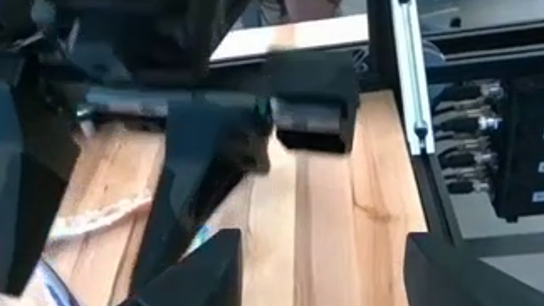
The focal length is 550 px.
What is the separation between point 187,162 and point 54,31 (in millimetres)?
69

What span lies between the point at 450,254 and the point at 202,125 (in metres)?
0.121

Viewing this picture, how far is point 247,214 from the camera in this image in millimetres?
430

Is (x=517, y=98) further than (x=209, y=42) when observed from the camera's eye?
Yes

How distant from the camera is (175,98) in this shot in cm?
20.1

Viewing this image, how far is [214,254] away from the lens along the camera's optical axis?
9.2 cm

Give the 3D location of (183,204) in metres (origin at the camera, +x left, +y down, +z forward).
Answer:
(0.032, 0.019, 0.196)

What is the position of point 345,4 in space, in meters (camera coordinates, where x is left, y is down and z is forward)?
(-0.248, -0.504, 1.861)

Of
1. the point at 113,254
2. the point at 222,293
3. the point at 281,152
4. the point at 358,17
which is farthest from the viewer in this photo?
the point at 358,17

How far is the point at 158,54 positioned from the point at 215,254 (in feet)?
0.408

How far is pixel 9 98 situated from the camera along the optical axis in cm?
20.2

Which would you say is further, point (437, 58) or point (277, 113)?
point (437, 58)

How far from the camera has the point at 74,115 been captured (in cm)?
22.9

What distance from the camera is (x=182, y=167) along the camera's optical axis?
198mm

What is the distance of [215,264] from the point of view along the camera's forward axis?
0.286 feet

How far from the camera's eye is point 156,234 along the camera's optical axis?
0.194 metres

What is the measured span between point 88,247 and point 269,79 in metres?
0.297

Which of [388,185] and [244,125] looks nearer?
[244,125]

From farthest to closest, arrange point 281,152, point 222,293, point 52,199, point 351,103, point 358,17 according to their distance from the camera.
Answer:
point 358,17
point 281,152
point 52,199
point 351,103
point 222,293

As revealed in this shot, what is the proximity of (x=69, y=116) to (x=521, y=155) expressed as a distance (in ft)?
1.585

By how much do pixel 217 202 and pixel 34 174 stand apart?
7.2cm

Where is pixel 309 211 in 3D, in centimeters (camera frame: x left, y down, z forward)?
(-2.9, 4.5, 42.2)

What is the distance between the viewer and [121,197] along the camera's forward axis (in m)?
0.476
